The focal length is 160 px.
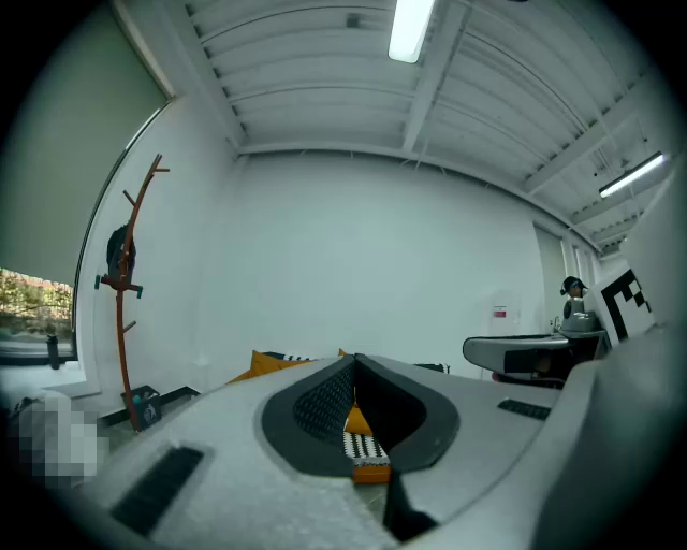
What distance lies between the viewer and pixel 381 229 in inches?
55.63

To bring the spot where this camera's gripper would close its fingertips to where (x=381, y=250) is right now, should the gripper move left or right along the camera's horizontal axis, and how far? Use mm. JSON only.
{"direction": "right", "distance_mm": 285}

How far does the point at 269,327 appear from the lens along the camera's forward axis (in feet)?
4.016

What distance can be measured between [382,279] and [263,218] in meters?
1.257

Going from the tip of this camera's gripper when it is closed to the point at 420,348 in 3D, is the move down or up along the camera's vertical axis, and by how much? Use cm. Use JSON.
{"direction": "down", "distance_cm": 55.6}

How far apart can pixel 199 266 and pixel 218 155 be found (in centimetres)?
122.3

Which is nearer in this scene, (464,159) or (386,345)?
(386,345)

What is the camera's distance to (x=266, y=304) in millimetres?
1260

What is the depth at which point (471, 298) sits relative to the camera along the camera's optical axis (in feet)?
4.251

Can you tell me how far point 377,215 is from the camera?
56.78 inches

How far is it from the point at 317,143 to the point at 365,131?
540 millimetres

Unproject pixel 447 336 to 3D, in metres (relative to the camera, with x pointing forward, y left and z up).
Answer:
(1.224, -0.861, -0.536)

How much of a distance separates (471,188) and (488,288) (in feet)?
4.017

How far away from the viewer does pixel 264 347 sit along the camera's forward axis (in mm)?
1189

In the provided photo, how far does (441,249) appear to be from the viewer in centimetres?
138.5

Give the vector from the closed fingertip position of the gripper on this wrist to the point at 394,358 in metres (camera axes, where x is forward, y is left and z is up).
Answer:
(1.076, -0.367, -0.615)

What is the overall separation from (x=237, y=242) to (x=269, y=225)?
36.0 centimetres

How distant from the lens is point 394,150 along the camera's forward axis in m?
1.422

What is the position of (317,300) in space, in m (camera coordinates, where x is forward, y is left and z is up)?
(1.277, 0.245, -0.204)

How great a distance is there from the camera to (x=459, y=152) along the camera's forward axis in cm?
138.2

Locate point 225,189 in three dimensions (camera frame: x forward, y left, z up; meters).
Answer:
(1.447, 1.374, 0.966)

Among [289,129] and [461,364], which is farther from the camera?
[289,129]

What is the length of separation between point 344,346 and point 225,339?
41.40 inches

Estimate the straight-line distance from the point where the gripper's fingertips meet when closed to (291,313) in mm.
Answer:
1258
